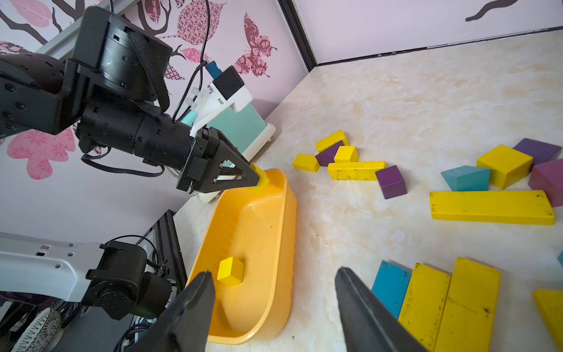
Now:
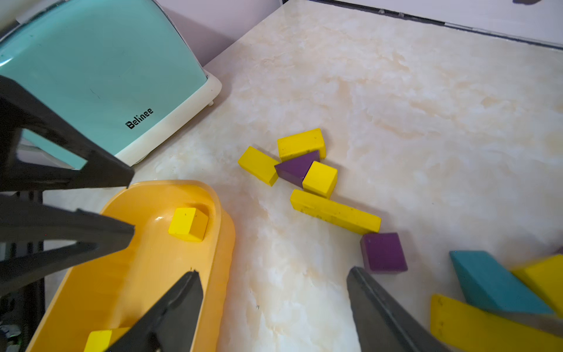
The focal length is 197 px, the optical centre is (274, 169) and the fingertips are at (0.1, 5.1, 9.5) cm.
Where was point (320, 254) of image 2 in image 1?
[353, 198]
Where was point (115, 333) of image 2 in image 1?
[234, 260]
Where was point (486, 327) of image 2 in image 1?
[462, 198]
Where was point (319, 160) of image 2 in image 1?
[343, 145]
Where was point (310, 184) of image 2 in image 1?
[338, 157]
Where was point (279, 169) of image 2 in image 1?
[318, 158]
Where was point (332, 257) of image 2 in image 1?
[361, 197]
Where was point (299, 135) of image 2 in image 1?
[328, 136]
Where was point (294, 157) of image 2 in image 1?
[327, 148]
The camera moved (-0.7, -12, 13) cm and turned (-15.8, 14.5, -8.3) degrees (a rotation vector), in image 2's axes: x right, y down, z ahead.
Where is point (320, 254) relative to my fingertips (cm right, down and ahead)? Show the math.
Match in image 1: (353, 198)
Lens distortion: small
Corrected for the turn = (353, 198) rotated by (15.8, -14.5, 8.3) degrees = (298, 150)
Disparity in y = 150 − 254 = -104 px
Pixels from centre = 150 − 169 = -19 px
Depth = (focal length × move down − pixels from centre × move ahead) / disparity = (197 × (-12) − (-19) × 13) / (-104) = (-2364 − (-247)) / (-104) = -2117 / (-104) = 20.4 cm
Right of the camera ≈ 4.8 cm
Down from the camera ≈ 8.2 cm
Offset = (right, down, depth) − fingertips = (4.8, 8.2, 20.4) − (0.1, 5.1, 9.5) = (4.7, 3.1, 10.9) cm
Between the fingers? no
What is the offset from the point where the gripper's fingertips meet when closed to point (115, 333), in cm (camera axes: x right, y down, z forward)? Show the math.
Match in image 1: (234, 260)
Lens distortion: small
Corrected for the turn = (234, 260) rotated by (15.8, -14.5, 8.3) degrees = (174, 195)
Disparity in y = 195 − 333 = -138 px
Pixels from centre = 195 − 169 = 26 px
Depth = (focal length × move down − pixels from centre × move ahead) / disparity = (197 × (-12) − 26 × 13) / (-138) = (-2364 − 338) / (-138) = -2702 / (-138) = 19.6 cm
Right of the camera ≈ -15.8 cm
Down from the camera ≈ 15.3 cm
Offset = (right, down, depth) − fingertips = (-15.8, 15.3, 19.6) − (0.1, 5.1, 9.5) = (-15.9, 10.2, 10.1) cm
Between the fingers? no
